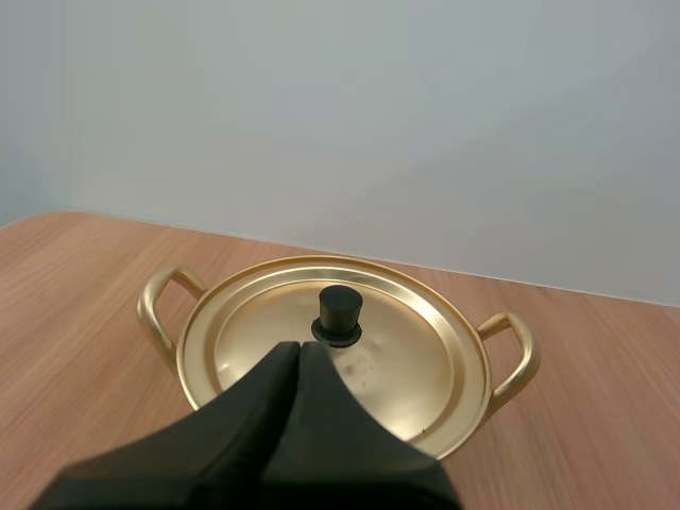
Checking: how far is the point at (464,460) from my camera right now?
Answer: 25.4cm
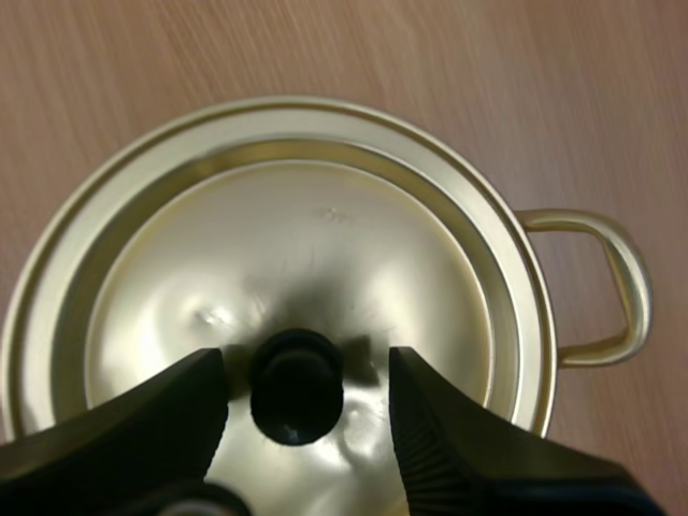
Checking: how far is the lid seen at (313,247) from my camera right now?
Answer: 13.7cm
